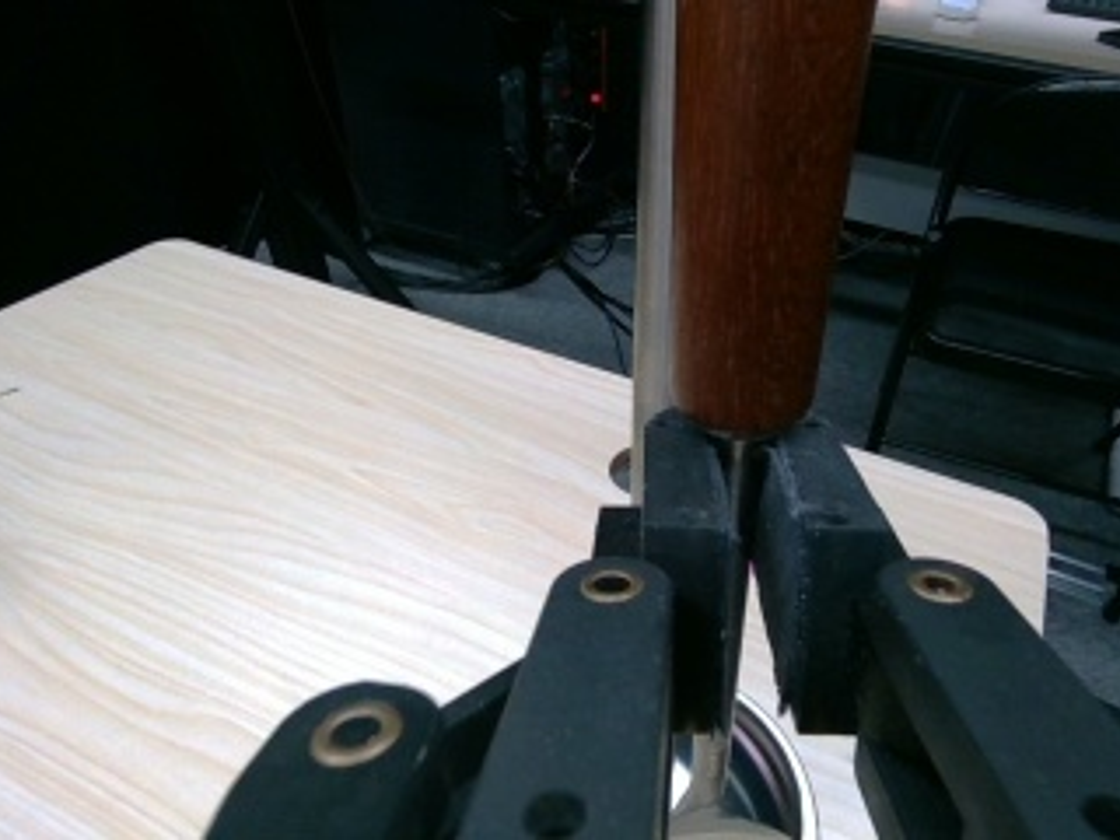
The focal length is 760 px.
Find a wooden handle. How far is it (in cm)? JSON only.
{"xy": [771, 54], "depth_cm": 7.1}
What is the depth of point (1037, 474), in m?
1.423
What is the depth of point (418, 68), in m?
1.469
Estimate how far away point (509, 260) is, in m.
1.745
